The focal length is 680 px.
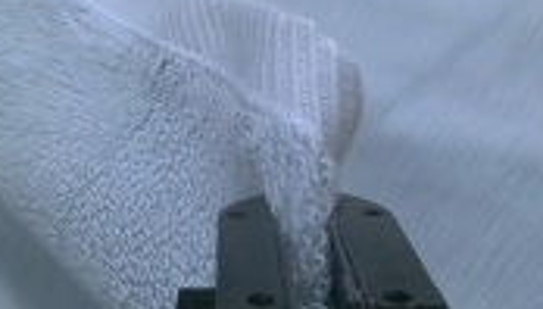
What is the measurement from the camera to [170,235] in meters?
0.136

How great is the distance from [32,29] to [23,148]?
0.115ft

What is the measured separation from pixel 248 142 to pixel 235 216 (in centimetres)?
2.6

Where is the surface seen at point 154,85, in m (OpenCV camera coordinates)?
(-0.027, -0.016, 0.157)

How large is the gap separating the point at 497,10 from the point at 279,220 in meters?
0.237

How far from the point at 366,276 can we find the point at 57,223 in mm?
101

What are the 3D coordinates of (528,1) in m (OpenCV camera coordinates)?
(0.113, -0.067, 0.311)

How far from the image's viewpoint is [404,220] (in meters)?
0.229

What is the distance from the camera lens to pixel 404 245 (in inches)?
3.62

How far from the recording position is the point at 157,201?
14.3cm

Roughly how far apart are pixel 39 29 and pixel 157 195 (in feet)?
0.231

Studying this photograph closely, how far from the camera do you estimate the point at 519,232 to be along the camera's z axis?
21.9 cm

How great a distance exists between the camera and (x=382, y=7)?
328 millimetres

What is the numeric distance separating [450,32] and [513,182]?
3.67 inches

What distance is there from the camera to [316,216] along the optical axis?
0.346 ft

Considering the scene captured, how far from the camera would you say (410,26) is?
312mm

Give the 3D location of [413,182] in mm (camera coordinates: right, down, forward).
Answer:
(50, 10, 241)

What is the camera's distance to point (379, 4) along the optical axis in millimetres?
331
